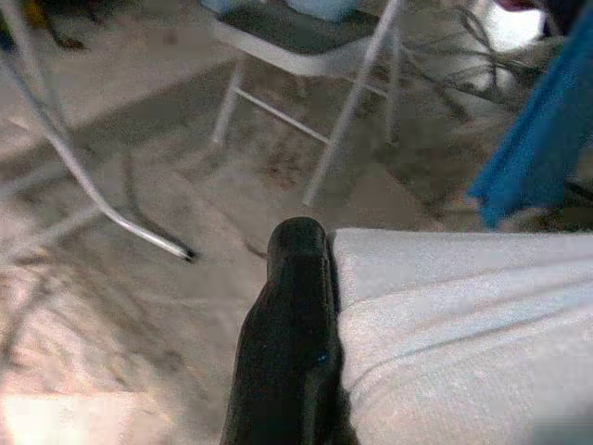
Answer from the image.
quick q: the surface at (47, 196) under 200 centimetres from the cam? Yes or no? yes
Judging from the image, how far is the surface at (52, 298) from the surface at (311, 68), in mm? about 778 millimetres
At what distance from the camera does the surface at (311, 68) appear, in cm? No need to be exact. about 82 centimetres
